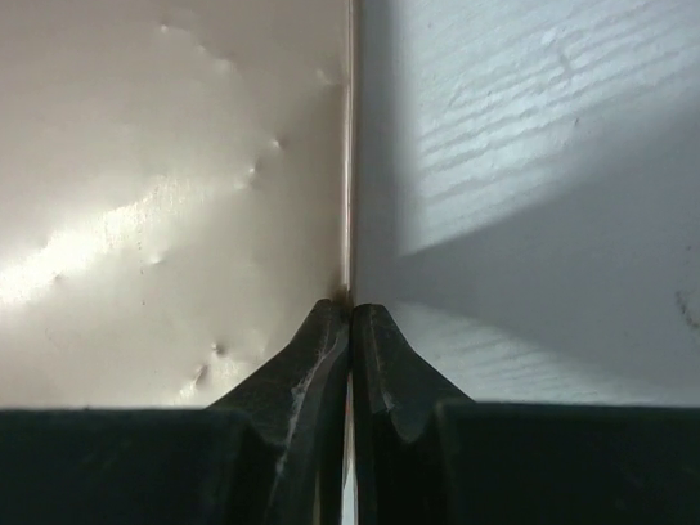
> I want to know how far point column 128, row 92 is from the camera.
14.9 centimeters
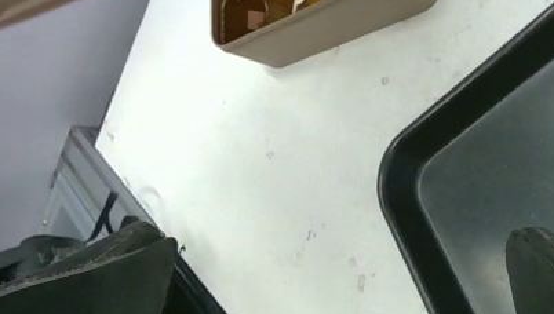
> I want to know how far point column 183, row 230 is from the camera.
58.5 centimeters
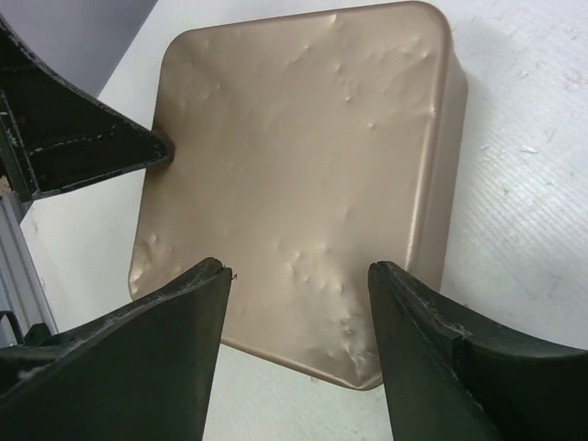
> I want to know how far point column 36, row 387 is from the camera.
4.8 centimeters
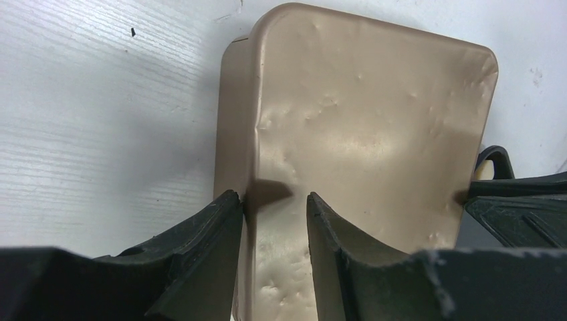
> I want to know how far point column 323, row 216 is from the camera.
10.5 centimeters
